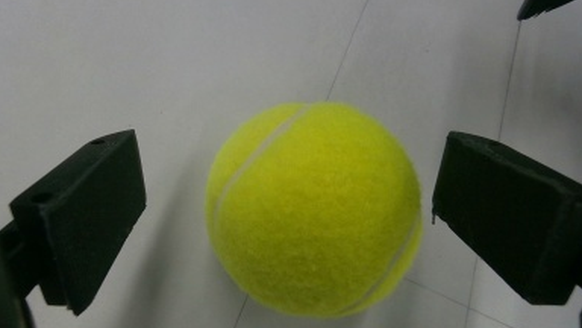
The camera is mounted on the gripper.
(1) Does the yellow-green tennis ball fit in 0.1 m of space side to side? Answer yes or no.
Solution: Yes
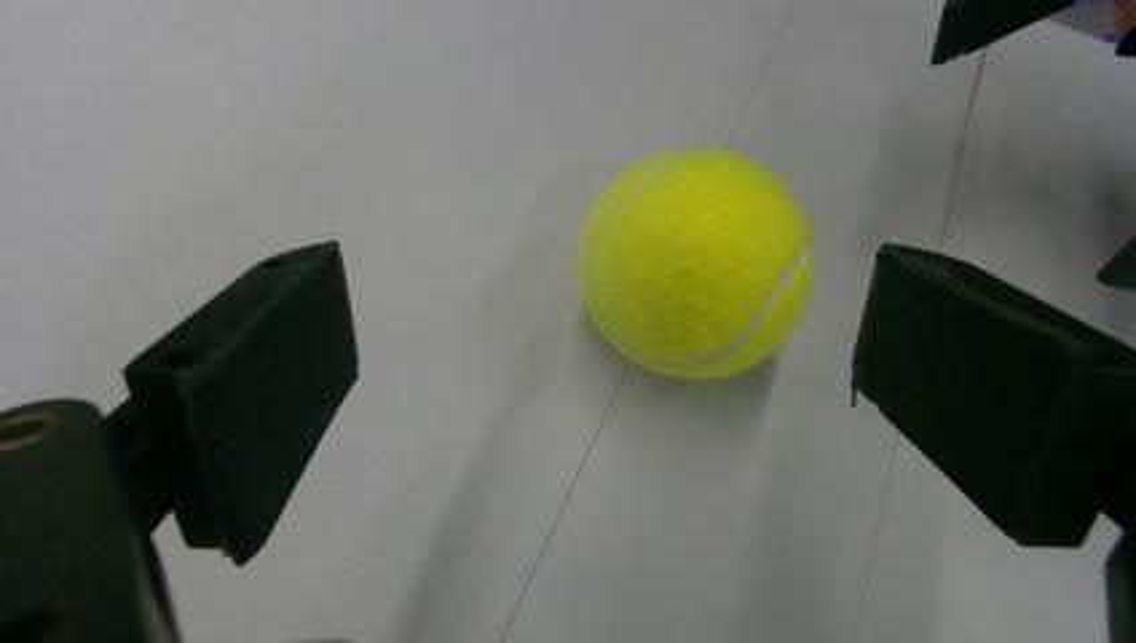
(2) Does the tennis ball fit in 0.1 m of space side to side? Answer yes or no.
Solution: Yes
